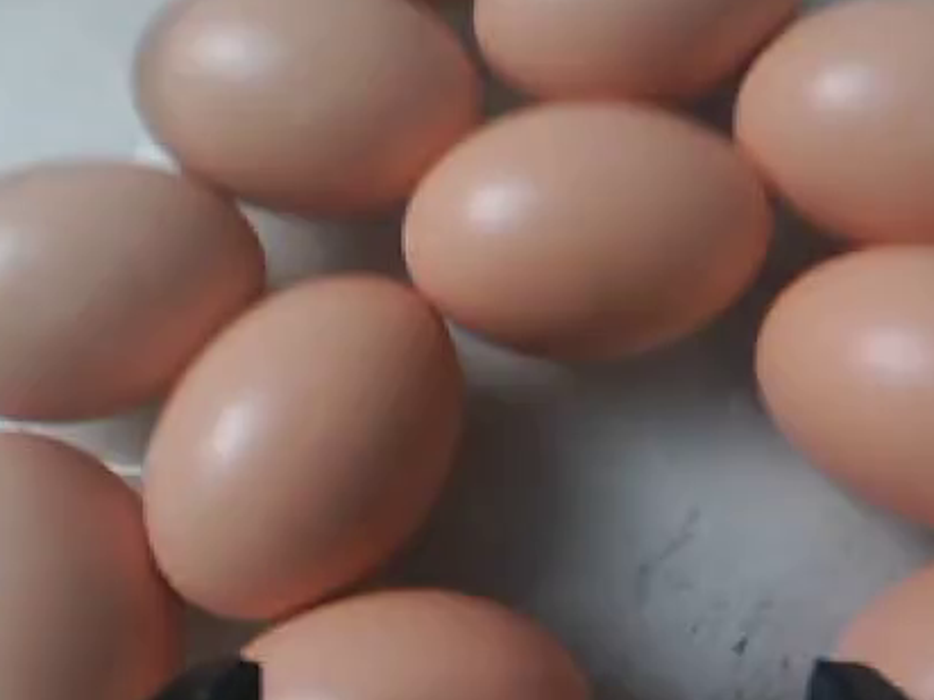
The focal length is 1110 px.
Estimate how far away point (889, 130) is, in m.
0.16
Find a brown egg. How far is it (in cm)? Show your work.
Pixel: (57, 295)
Edge pixels: (73, 164), (73, 417)
Apparent span = 417 - 164 = 253 px
Real span: about 3.8 cm
Depth = focal length * real span / apparent span = 1110 * 3.8 / 253 = 16.7 cm
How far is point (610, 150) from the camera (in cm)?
16.2
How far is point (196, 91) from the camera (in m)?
0.17
